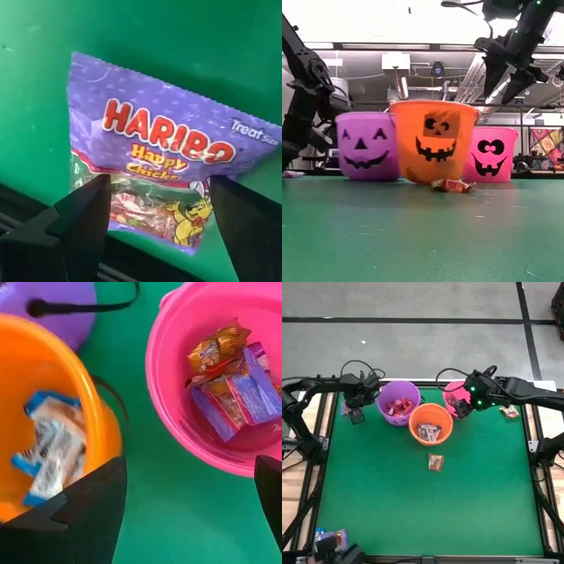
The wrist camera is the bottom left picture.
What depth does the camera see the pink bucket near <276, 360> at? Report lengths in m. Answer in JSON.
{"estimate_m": 0.254}

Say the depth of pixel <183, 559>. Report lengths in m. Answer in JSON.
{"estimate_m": 0.266}

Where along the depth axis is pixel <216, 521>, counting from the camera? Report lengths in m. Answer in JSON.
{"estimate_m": 0.263}

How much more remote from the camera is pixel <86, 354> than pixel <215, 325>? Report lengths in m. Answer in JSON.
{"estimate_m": 0.105}

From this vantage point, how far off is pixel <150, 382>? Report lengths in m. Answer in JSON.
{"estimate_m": 0.178}

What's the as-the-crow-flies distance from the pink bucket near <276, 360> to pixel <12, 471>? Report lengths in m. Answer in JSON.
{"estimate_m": 0.276}

